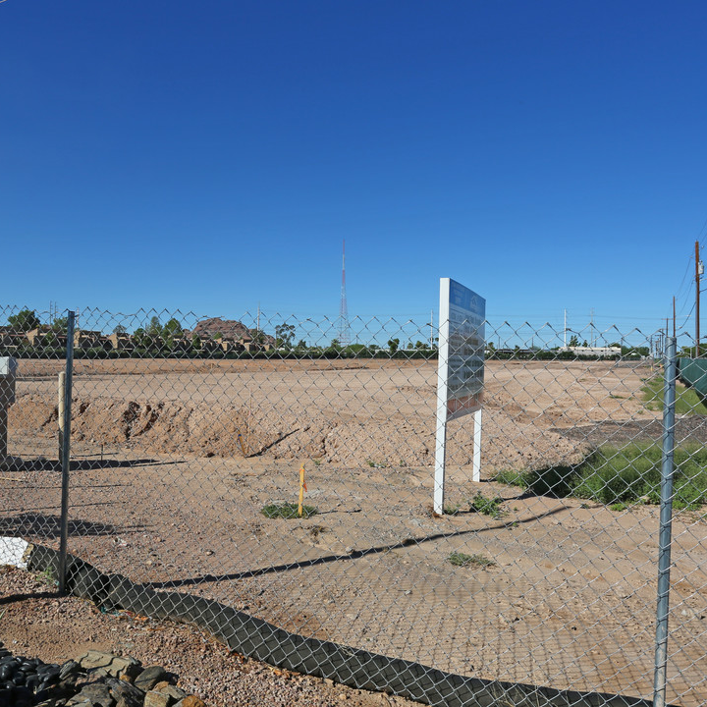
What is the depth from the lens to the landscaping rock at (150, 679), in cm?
303.3
